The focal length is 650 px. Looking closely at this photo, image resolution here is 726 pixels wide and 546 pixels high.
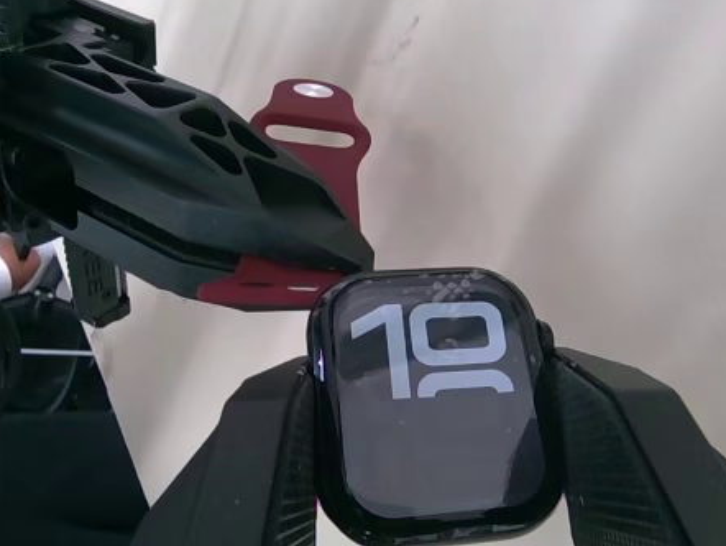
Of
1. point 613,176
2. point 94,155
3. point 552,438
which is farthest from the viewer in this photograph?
point 613,176

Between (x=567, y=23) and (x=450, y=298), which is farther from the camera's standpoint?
(x=567, y=23)

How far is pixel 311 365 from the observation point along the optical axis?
9.6 cm

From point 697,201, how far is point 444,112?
0.266 feet

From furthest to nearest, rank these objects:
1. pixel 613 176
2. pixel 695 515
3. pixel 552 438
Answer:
pixel 613 176, pixel 552 438, pixel 695 515

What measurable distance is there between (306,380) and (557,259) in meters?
0.085

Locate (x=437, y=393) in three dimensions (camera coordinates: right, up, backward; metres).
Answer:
(0.011, -0.018, -0.093)

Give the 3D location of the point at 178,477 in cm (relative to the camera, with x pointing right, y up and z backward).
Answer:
(-1.9, -2.2, -6.8)

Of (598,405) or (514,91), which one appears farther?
(514,91)

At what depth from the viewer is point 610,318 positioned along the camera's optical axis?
0.142 metres

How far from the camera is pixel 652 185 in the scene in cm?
14.0

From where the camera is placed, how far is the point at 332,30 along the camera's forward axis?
0.801 feet

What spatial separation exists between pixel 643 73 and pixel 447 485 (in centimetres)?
10.7

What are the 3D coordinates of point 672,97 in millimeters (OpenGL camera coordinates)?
(66, 37, -140)

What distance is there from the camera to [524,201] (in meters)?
0.165

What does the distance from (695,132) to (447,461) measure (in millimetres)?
92

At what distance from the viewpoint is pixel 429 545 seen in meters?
0.087

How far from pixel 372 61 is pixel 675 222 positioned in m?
0.123

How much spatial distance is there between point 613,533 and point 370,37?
19.1 cm

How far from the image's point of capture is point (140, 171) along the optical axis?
0.366 feet

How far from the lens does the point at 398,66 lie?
212mm

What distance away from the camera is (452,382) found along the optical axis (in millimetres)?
94

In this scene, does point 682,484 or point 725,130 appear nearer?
point 682,484
